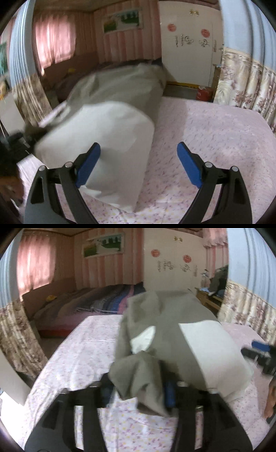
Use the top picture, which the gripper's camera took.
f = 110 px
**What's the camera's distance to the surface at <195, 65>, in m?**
I'd estimate 1.96 m.

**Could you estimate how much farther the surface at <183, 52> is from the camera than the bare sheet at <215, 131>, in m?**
About 1.66 m.

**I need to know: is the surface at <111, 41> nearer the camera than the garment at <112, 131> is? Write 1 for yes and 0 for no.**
0

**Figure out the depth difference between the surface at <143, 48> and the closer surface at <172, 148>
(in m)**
Roughly 2.39 m farther from the camera.

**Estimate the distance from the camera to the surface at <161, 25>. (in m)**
It's about 1.69 m away.

